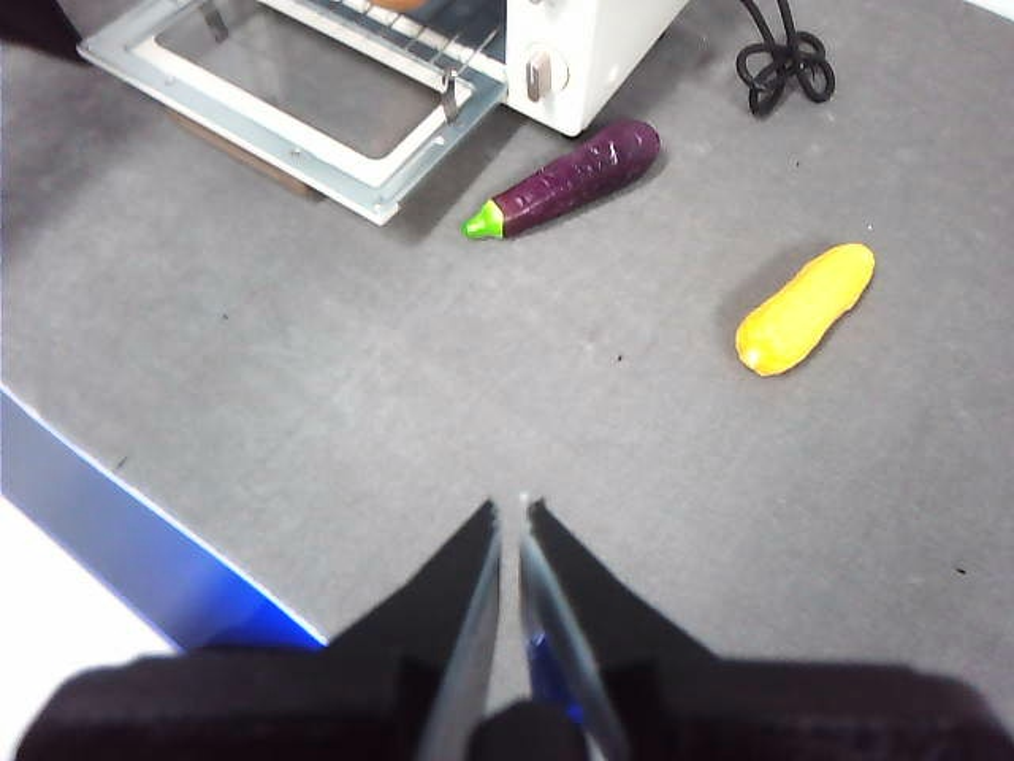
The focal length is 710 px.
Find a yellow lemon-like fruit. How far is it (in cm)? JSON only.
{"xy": [777, 336], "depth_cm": 46.3}
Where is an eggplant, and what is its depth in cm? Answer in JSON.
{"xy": [604, 165], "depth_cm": 52.9}
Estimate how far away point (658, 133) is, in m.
0.590
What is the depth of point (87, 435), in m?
0.453
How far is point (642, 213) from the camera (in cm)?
55.3
